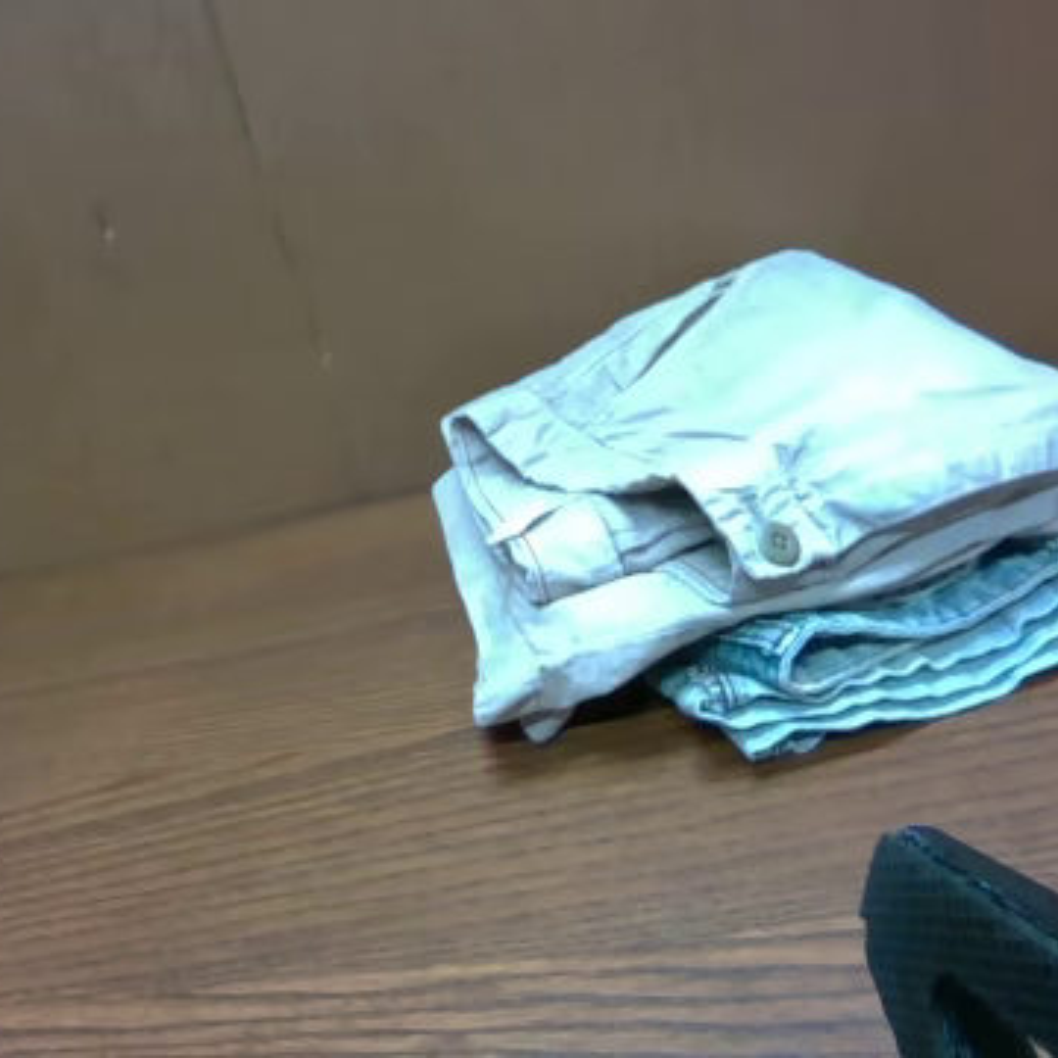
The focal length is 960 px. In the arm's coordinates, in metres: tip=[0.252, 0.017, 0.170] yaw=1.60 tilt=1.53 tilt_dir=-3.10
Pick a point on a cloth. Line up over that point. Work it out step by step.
Cloth: pixel (912, 656)
Where the gripper would land: below the picture
Offset right in the picture ≈ 0.142 m
Offset up in the picture ≈ 0.220 m
Picture right, in the arm's axes = (cos(yaw), sin(yaw)) = (cos(1.60), sin(1.60)) = (-0.029, 1.000)
Picture up, in the arm's axes = (-sin(yaw), cos(yaw)) = (-1.000, -0.029)
Move = offset right · picture right + offset up · picture up = 0.142 · (-0.029, 1.000) + 0.220 · (-1.000, -0.029) = (-0.224, 0.136) m
New position = tip + move = (0.252, 0.017) + (-0.224, 0.136) = (0.028, 0.153) m
Distance to move = √((-0.224)² + 0.136²) = 0.262 m
Lined up before moving (within 0.02 m)? 0.262 ≥ 0.02, so no
